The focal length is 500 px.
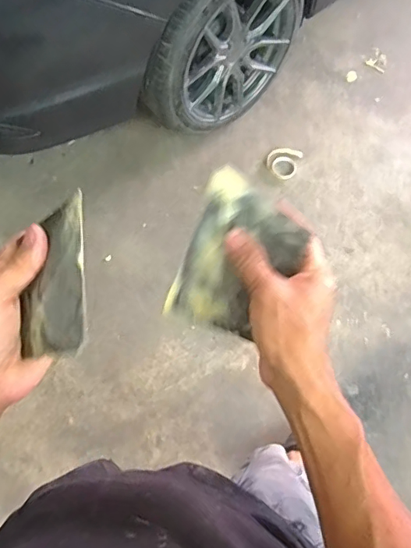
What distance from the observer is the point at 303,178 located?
1643mm

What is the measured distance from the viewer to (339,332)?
144.9 centimetres

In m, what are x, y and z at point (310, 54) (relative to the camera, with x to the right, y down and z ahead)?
(0.407, -0.853, 1.875)

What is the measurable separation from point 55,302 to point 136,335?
1.112 meters

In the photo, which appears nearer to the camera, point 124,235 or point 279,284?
point 279,284

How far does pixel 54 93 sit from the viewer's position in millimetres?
1197

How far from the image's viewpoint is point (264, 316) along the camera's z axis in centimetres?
38.4

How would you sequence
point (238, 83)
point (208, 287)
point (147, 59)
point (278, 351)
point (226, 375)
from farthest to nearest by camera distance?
1. point (238, 83)
2. point (226, 375)
3. point (147, 59)
4. point (208, 287)
5. point (278, 351)

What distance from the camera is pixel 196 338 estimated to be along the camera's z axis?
1463 mm

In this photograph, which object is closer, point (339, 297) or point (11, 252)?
point (11, 252)

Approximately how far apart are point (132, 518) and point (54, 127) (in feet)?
3.578

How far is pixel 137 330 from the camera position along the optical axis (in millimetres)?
1482

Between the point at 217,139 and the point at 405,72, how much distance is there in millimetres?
783

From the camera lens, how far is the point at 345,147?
169.9 cm

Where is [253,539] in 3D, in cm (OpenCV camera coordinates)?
(4.2, 23.1, 44.0)

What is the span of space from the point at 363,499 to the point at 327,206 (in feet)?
4.432

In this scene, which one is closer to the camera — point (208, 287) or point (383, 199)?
point (208, 287)

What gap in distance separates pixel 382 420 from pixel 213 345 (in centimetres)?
51.4

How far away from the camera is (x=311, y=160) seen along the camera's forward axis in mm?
1670

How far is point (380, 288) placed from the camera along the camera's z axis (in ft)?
4.981

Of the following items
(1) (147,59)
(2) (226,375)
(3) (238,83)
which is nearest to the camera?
(1) (147,59)

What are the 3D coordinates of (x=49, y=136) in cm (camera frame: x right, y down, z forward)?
(-39.4, -35.0, 127.8)

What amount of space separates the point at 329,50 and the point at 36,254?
5.980 ft
